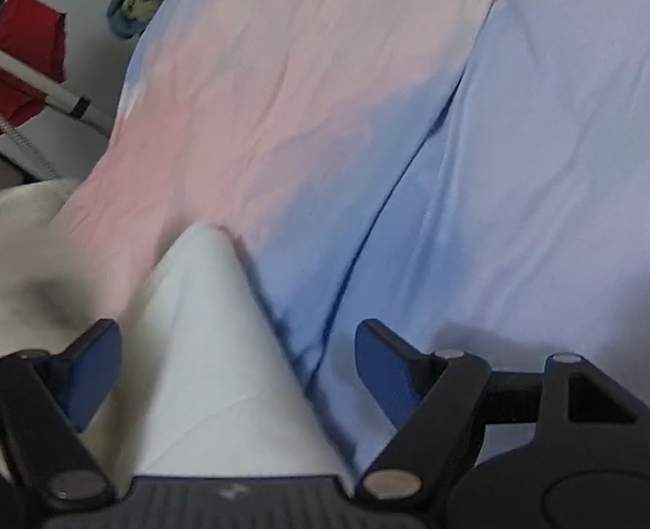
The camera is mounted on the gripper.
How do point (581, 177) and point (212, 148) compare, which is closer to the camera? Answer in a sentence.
Depth-wise, of point (581, 177) and point (212, 148), the nearer is point (581, 177).
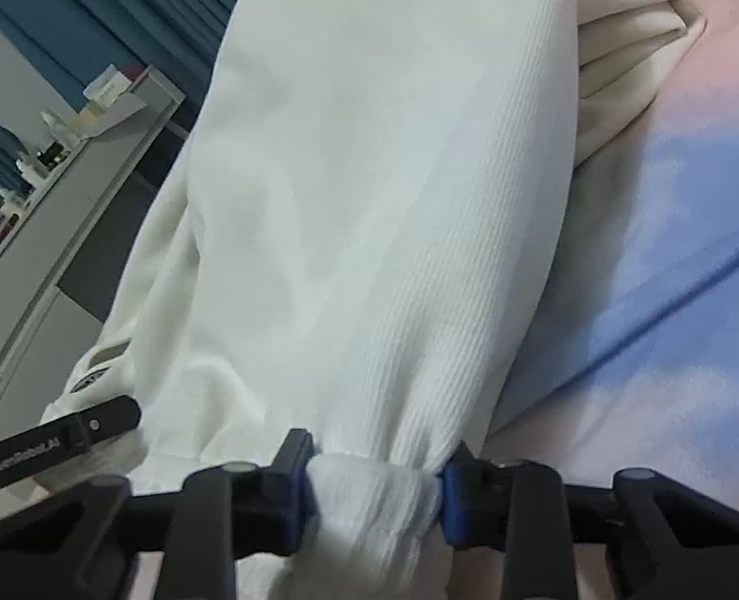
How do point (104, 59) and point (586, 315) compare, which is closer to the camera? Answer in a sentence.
Depth-wise, of point (104, 59) and point (586, 315), the nearer is point (586, 315).
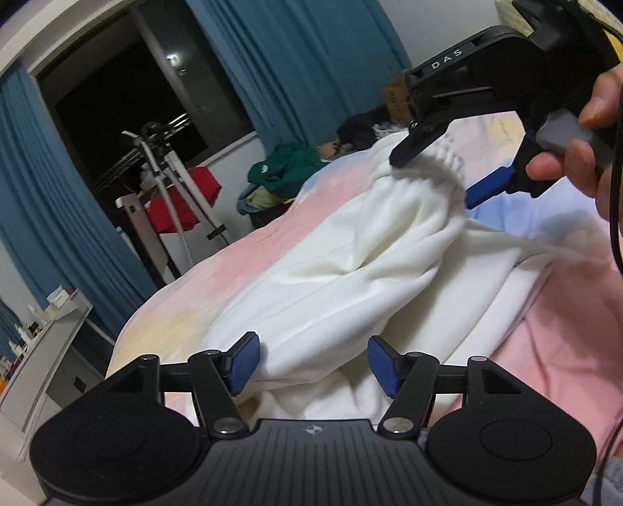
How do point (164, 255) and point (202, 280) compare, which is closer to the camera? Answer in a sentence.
Depth-wise, of point (164, 255) and point (202, 280), the nearer is point (202, 280).
